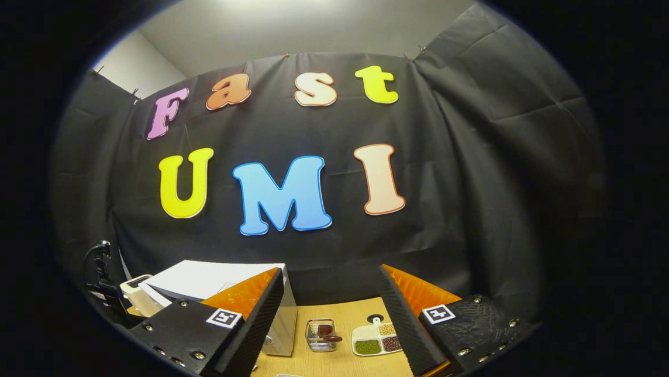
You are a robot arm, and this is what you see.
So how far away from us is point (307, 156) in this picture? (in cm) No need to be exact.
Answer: 70
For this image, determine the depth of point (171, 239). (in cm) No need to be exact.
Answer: 55
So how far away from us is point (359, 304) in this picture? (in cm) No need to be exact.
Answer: 59
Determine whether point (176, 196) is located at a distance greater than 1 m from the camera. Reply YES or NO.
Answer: NO.
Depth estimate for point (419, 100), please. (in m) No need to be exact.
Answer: 0.75
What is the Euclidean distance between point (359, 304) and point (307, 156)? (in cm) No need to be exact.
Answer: 69
